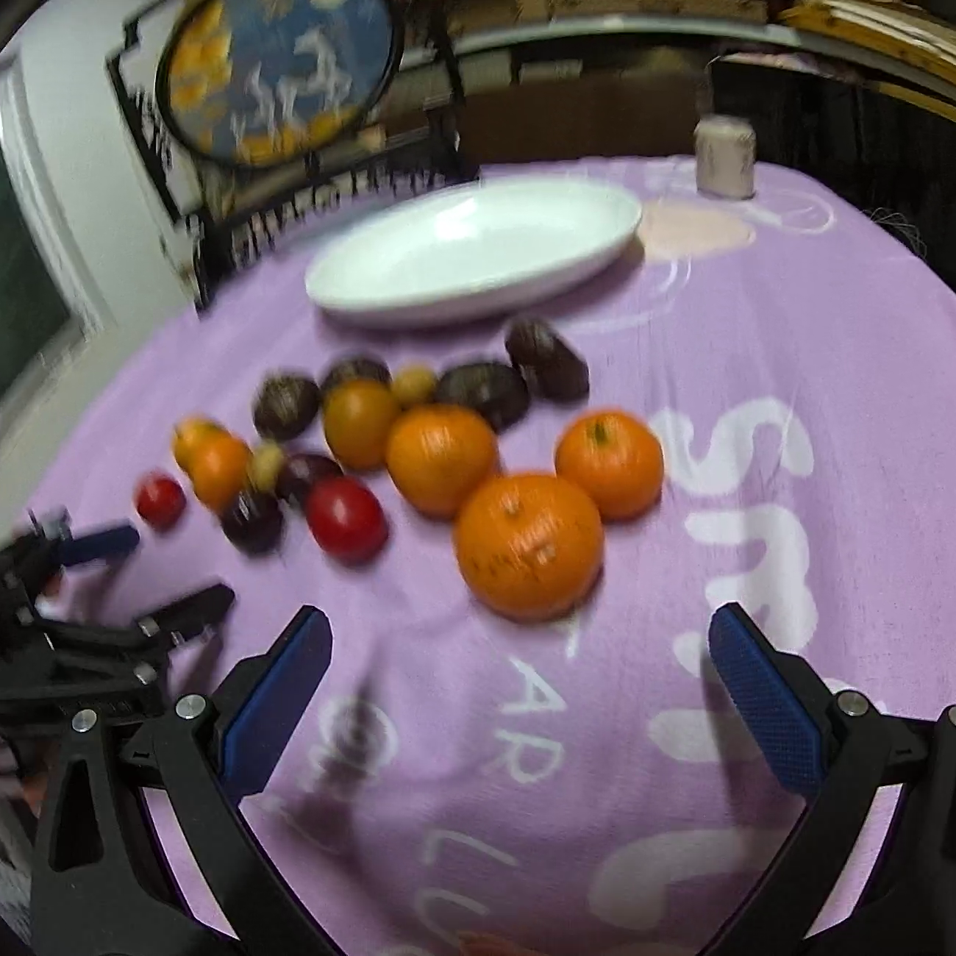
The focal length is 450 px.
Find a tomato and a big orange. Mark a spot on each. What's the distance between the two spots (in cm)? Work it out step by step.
Tomato: pixel (347, 522), depth ≈ 14.9 cm
Big orange: pixel (441, 449), depth ≈ 14.9 cm
Gap in the image plane ≈ 4.2 cm
Depth gap = 14.9 - 14.9 = 0.0 cm
Straight-line distance = √(gap in the image plane² + depth gap²) = √(4.2² + 0.0²) = 4.2 cm
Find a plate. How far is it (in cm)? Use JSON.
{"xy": [474, 250], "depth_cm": 32.8}
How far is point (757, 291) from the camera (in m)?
0.236
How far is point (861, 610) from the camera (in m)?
0.111
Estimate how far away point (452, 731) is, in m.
0.117
